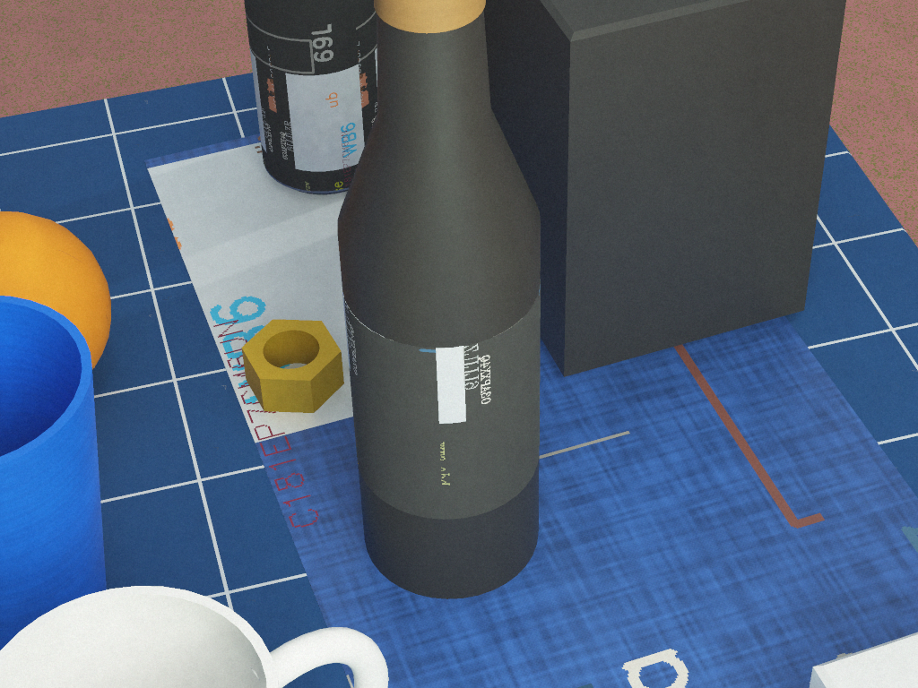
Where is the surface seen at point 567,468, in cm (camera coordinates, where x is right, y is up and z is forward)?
(3.9, -4.4, 67.4)

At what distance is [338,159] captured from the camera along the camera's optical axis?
77.4cm

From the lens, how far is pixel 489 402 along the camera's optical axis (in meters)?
0.573

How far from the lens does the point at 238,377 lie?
712 mm

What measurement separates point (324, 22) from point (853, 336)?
0.772 ft

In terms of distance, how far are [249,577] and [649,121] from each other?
0.671 ft

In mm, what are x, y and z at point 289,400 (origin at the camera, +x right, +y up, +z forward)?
(-62, -21, 693)

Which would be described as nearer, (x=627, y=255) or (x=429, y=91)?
(x=429, y=91)

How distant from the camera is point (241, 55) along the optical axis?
2.248 meters

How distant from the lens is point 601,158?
64.0cm

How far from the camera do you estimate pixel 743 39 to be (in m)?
0.628

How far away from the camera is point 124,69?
2.233m

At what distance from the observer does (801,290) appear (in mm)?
720

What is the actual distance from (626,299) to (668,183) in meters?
0.052

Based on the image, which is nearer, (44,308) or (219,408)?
(44,308)

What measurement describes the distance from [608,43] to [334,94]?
0.568ft

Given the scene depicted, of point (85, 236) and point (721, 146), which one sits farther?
point (85, 236)
